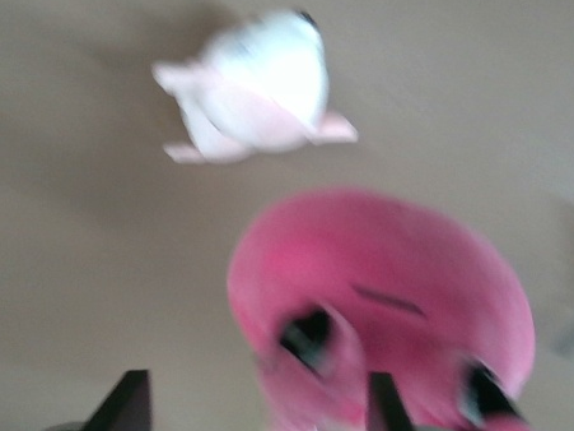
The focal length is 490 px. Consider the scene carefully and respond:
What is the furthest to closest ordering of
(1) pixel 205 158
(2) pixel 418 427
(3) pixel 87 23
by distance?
(1) pixel 205 158 → (3) pixel 87 23 → (2) pixel 418 427

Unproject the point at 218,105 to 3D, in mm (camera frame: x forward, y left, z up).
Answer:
(381, 53, 85)

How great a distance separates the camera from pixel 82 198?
524 mm

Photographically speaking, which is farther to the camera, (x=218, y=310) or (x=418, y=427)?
(x=218, y=310)

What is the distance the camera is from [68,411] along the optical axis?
61.8 cm

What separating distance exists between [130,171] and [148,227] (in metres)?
0.07

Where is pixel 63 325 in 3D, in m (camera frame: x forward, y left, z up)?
(0.573, 0.262, -0.129)

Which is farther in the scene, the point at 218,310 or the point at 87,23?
the point at 218,310

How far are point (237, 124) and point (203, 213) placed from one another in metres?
0.20

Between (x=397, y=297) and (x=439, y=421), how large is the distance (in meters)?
0.06

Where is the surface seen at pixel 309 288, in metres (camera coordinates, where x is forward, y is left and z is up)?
(0.259, -0.012, -0.038)

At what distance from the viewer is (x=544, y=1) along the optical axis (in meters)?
0.59

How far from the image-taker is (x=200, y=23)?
0.49 meters

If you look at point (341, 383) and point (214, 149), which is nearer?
point (341, 383)

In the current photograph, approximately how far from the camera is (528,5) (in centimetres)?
59.0

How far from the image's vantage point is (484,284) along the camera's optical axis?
248 millimetres

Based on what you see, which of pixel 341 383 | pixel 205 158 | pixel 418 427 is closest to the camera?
pixel 418 427

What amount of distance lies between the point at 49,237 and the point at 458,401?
0.46 m

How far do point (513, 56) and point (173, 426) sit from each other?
25.97 inches

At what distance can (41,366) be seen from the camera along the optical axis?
585mm

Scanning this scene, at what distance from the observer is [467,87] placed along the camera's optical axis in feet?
2.00

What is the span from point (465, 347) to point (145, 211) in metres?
0.40

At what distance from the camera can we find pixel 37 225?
1.712 ft
